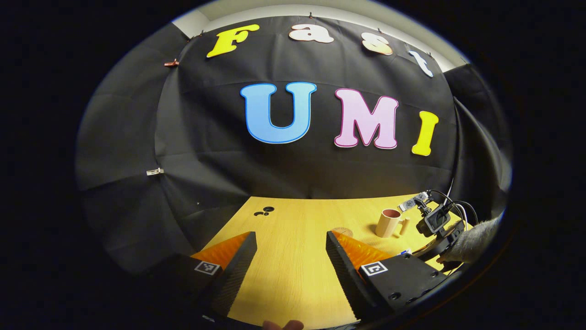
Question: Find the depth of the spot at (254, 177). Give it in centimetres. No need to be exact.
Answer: 72 cm

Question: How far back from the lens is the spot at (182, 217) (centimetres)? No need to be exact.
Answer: 56 cm

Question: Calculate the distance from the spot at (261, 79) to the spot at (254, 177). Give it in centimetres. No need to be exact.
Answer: 53 cm

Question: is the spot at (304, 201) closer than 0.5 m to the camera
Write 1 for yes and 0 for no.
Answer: 0

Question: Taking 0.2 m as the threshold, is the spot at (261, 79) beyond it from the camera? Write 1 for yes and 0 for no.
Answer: 1

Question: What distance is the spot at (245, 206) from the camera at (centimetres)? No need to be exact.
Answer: 67 cm

